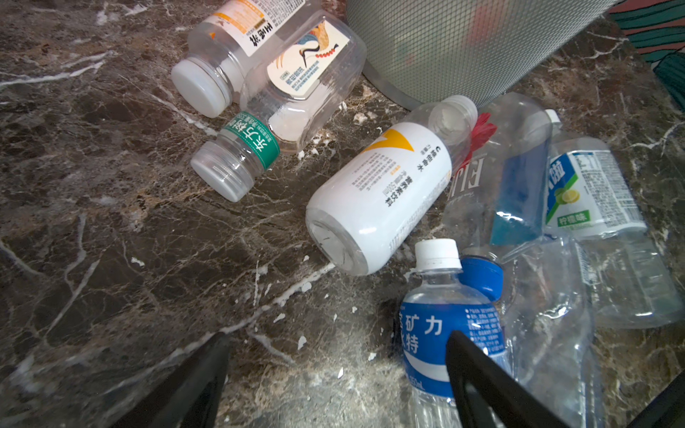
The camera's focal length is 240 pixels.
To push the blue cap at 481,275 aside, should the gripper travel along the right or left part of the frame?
Right.

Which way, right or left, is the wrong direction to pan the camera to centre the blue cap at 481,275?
Left.

